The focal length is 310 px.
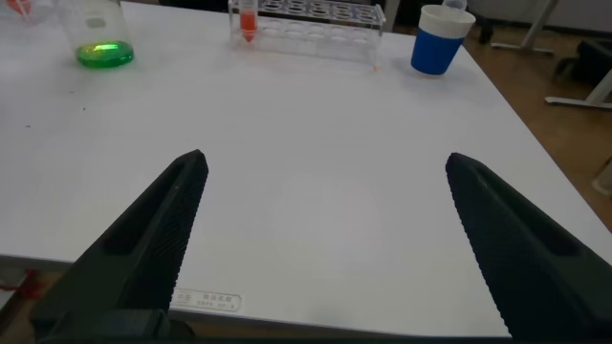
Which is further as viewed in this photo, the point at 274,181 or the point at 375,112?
the point at 375,112

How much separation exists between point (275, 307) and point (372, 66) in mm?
417

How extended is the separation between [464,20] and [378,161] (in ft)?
0.903

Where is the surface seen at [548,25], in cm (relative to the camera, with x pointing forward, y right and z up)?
(311.1, 248.0, 152.3)

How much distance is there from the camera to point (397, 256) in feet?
0.832

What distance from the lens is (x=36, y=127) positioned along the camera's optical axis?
0.325 meters

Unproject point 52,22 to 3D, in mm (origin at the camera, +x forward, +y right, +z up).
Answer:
(514, -421, 256)

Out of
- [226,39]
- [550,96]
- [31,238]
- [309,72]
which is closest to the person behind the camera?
[31,238]

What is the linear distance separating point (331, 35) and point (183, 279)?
1.603 feet

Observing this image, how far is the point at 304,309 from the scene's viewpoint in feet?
0.709

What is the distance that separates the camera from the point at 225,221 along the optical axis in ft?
0.862

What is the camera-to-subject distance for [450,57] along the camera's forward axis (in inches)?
18.64

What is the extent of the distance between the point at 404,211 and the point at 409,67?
32.0cm

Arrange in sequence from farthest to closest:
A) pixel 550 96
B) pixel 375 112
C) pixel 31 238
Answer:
1. pixel 550 96
2. pixel 375 112
3. pixel 31 238

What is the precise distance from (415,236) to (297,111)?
20.9 cm

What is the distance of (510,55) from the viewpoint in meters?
2.525

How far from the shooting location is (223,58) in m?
0.478

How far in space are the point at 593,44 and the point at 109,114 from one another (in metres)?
2.942

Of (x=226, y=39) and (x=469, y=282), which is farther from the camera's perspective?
(x=226, y=39)

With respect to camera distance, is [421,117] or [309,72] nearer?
[421,117]

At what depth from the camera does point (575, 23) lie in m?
3.078

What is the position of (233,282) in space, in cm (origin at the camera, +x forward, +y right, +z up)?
(22.5, -5.1, -7.8)

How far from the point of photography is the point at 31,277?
35.15 inches
